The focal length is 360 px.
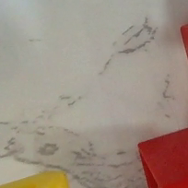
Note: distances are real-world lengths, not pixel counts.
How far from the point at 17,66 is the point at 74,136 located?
0.027m

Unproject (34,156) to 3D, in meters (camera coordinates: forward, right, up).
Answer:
(0.118, -0.018, -0.019)

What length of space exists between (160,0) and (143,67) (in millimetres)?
22

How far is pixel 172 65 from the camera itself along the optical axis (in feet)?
0.375

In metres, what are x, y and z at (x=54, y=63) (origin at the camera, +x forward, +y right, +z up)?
(0.112, -0.011, 0.009)

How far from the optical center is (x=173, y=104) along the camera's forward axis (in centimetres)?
11.8

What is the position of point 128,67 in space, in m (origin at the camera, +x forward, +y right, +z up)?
(0.114, 0.011, 0.008)

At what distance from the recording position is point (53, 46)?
110mm

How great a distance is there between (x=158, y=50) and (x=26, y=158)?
53mm

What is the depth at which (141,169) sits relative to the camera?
12.2 cm

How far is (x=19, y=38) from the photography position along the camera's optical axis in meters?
0.109

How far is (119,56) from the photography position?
0.369 ft

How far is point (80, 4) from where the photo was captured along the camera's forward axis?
0.108 meters

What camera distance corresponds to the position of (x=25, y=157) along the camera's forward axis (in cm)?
11.8

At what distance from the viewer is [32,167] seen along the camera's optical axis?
119 millimetres
